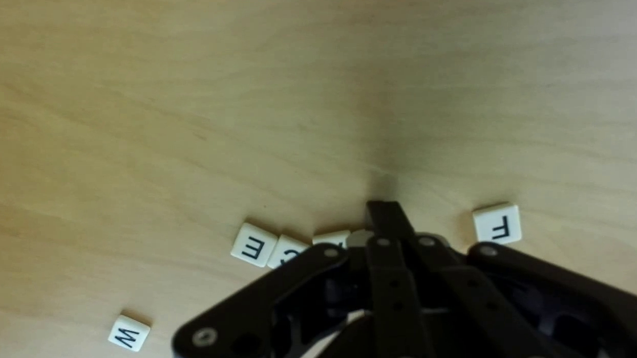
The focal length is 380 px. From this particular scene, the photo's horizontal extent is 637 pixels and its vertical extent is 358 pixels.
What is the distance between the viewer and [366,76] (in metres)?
0.15

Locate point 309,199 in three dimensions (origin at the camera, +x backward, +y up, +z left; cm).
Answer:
(-17.3, -0.9, 0.4)

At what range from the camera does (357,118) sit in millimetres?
157

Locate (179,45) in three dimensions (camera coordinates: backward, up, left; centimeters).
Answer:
(-14.8, 5.3, 5.5)

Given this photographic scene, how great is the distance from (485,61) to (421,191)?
0.193 ft

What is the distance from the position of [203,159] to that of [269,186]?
31mm

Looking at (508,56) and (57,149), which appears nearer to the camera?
(508,56)

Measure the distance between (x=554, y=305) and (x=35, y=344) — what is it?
0.871 ft

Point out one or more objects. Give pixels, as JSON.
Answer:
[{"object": "white letter tile", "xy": [330, 238]}]

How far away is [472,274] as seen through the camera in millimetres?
102

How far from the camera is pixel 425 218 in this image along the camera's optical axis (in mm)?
174

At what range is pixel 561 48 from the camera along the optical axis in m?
0.14

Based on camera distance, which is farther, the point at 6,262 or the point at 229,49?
the point at 6,262

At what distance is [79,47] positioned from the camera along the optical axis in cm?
15.1

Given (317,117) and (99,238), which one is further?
(99,238)

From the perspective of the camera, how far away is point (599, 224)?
0.17 meters

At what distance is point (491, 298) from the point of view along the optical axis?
92mm

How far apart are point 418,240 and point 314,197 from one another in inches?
2.27
